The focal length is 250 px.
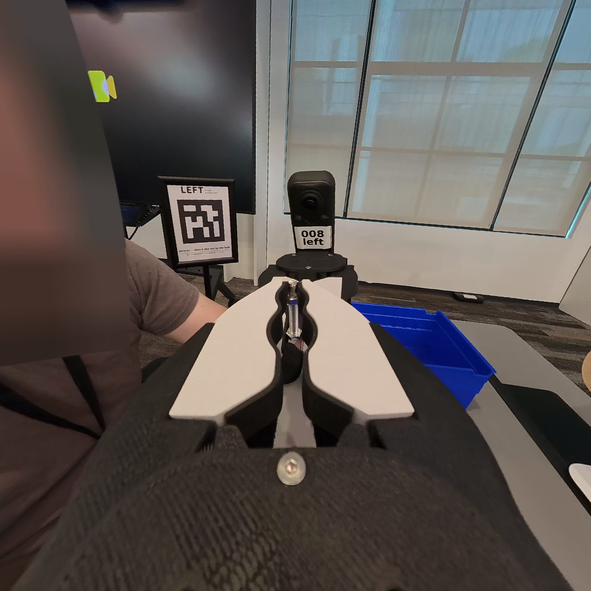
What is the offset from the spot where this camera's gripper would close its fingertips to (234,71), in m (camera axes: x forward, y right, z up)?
(1.049, -0.292, 1.072)

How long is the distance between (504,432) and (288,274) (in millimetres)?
453

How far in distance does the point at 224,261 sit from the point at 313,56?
2.554m

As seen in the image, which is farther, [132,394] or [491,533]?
[132,394]

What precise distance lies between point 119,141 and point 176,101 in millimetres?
425

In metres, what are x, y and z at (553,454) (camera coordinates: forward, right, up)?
(0.375, 0.390, -0.241)

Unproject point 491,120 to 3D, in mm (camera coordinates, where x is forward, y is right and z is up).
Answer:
(2329, 1840, 1646)

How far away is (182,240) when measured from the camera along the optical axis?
89.5cm

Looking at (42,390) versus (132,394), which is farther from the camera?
(132,394)

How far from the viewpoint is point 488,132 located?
93.14 inches

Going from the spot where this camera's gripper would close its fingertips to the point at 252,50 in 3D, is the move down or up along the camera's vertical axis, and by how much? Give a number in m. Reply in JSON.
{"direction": "up", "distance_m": 1.131}

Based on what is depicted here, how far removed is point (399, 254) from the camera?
2.854 meters

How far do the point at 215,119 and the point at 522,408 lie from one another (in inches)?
64.13

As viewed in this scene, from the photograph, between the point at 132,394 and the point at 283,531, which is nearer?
the point at 283,531

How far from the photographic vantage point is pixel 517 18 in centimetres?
205.7

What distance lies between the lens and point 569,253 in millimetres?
2557

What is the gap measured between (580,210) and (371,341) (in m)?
3.725

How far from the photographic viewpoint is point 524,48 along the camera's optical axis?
83.26 inches

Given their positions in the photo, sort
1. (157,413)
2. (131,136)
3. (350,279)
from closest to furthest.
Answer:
(157,413)
(350,279)
(131,136)

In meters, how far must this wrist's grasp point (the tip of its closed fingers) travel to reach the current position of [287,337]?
0.055

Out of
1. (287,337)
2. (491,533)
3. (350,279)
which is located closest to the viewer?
(491,533)

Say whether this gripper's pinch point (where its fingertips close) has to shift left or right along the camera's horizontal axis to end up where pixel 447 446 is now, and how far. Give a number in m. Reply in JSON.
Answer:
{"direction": "right", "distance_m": 0.037}

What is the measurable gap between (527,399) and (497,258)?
2.886 metres

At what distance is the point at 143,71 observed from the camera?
49.62 inches

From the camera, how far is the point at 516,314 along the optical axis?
257.2 cm

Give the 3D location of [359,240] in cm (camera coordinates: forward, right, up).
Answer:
(286.4, 74.5, 63.1)

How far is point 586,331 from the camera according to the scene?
2312 mm
